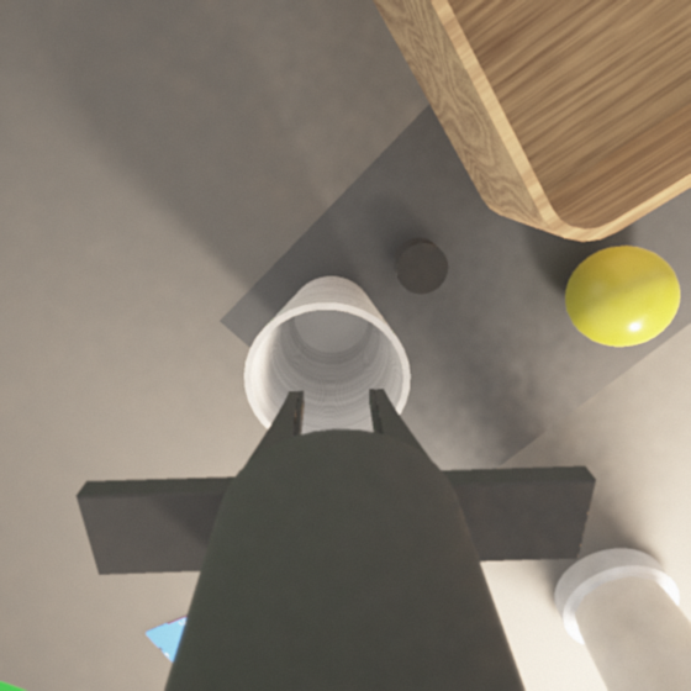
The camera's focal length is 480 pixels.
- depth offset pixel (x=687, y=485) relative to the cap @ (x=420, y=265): 8.3 centimeters
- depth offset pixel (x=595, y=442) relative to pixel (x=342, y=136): 7.4 centimeters
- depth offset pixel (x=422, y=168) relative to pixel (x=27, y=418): -5.8 centimeters
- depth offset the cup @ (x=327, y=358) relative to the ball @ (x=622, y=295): 5.6 centimeters
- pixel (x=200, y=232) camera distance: 28.9 centimeters
